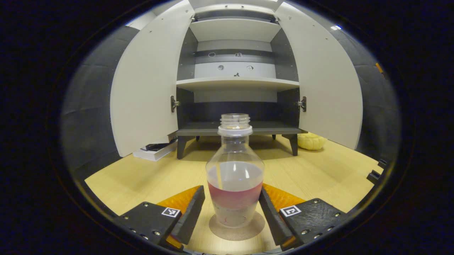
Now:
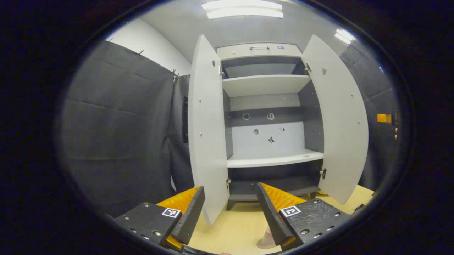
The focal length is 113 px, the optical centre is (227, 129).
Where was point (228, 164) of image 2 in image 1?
[177, 83]
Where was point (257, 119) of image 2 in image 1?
[223, 57]
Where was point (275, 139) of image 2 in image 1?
[242, 75]
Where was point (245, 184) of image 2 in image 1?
[203, 123]
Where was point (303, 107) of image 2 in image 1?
[275, 52]
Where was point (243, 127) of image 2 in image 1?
[207, 63]
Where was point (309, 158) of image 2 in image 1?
[281, 82]
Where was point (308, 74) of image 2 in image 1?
[278, 24]
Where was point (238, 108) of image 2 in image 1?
[205, 49]
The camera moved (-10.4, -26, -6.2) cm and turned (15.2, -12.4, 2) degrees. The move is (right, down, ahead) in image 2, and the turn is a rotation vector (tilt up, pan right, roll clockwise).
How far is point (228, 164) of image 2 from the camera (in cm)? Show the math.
In image 1: (177, 83)
Lens distortion: too large to triangulate
Depth ≈ 49.9 cm
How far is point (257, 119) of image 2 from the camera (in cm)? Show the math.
In image 1: (223, 57)
Lens distortion: too large to triangulate
Depth ≈ 74.2 cm
